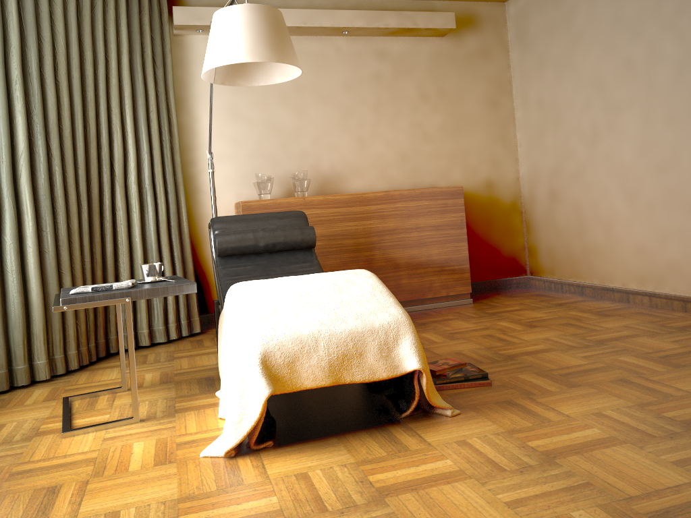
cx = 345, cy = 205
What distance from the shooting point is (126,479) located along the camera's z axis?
5.95 ft

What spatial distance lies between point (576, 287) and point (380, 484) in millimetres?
3341

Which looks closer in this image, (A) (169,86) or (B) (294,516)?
(B) (294,516)

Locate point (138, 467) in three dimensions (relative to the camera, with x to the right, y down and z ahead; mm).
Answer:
(-659, 837, 1900)

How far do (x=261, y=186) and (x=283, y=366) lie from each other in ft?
7.72

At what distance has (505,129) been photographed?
5134mm

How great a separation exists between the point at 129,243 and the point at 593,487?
10.1ft

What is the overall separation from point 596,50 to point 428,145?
1.44 meters

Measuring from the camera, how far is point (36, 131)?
320cm

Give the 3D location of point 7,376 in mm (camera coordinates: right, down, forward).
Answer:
(-1676, 847, 2958)

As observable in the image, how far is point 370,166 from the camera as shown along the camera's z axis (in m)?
4.77

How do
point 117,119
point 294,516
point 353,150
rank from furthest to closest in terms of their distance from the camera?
1. point 353,150
2. point 117,119
3. point 294,516

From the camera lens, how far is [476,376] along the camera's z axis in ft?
8.16

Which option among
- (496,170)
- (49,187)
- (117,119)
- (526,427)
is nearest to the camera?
(526,427)

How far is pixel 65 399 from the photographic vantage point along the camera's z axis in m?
2.69

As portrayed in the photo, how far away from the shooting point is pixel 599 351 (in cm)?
286

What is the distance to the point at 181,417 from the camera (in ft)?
7.75

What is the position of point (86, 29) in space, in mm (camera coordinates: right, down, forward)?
(-1550, -1052, 3560)

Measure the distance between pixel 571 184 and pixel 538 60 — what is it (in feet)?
3.46

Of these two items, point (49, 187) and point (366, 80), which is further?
point (366, 80)

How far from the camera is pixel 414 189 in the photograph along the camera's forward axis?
4.40 metres

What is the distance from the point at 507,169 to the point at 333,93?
1.65m

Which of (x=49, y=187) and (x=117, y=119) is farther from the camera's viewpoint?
(x=117, y=119)
